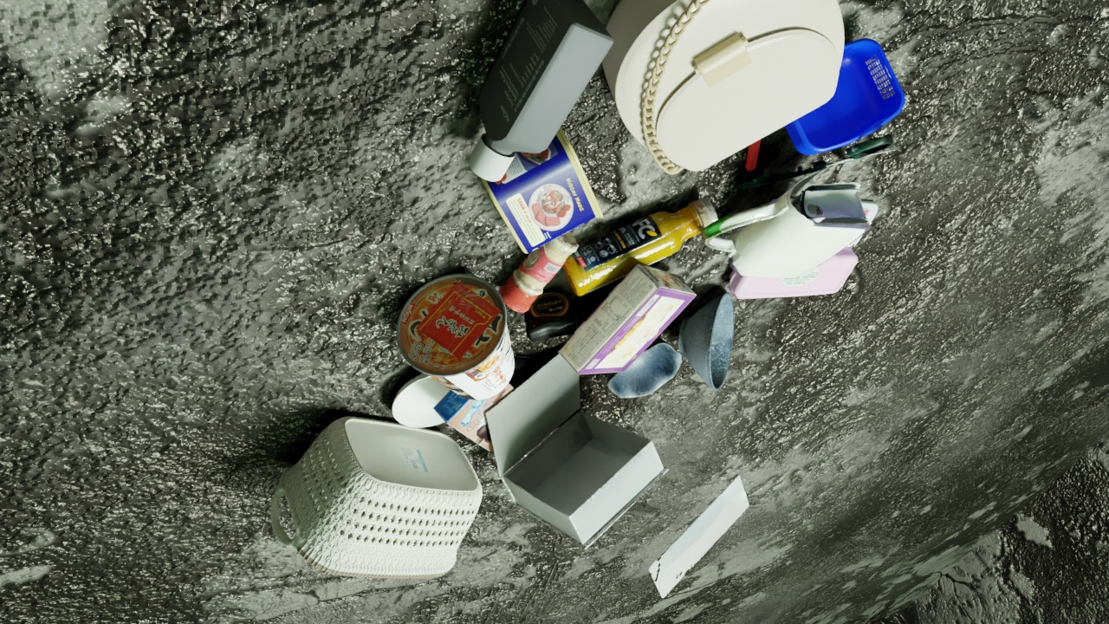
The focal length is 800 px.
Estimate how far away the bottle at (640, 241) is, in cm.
93.3
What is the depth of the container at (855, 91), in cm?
84.7
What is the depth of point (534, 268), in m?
0.886
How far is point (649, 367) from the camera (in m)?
1.079
